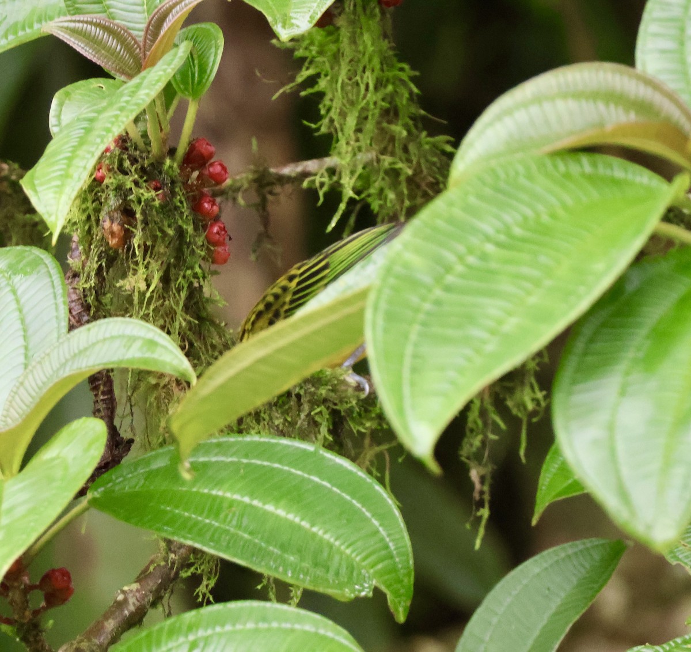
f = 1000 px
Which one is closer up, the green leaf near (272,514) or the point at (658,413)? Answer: The point at (658,413).
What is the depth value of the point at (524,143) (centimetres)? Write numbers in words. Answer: Twenty-nine centimetres.
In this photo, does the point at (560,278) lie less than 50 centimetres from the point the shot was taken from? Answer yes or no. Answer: Yes.
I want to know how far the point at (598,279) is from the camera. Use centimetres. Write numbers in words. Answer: Twenty-six centimetres.
